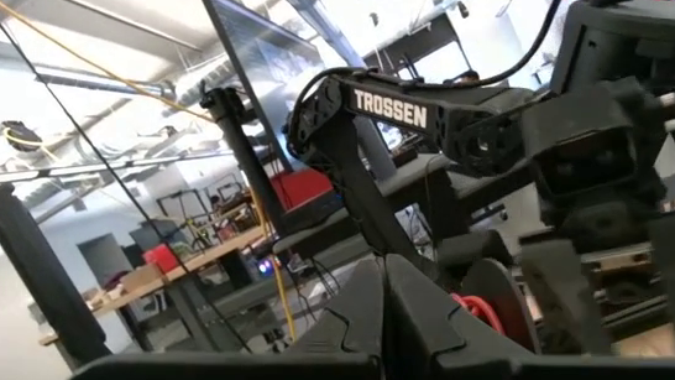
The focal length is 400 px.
**Verify: the spot at column 275, row 233 has smaller depth from the camera than the spot at column 356, row 176.**
no

**Find the depth of the spot at column 461, row 134. No need to be exact.**
322 mm

**Is the spot at column 430, row 214 set back farther from the camera than the spot at column 282, row 78?**
no

**Would you say the spot at column 433, row 86 is behind the spot at column 220, row 0, depth-wise, from the camera's view?**
no

**Tell me the distance between the spot at column 433, row 86 and the spot at column 430, row 214. No need to be exact.**
545 mm

**Kindly provide the distance between the spot at column 461, row 134 and the spot at column 220, row 0. No need to be exact.**
745 mm

